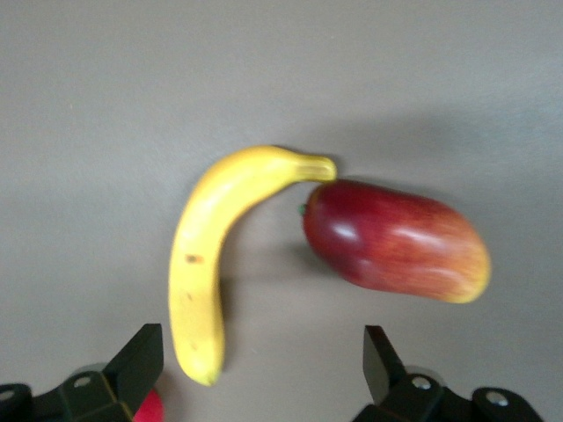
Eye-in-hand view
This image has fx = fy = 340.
Seen from the camera, of the banana near (212, 255) and the oblong red-yellow fruit near (396, 240) the further one is the banana.
Seen from the camera, of pixel (460, 59) and pixel (421, 234) the further one is pixel (460, 59).
Seen from the camera, of pixel (421, 282) and pixel (282, 381) the further one is pixel (282, 381).
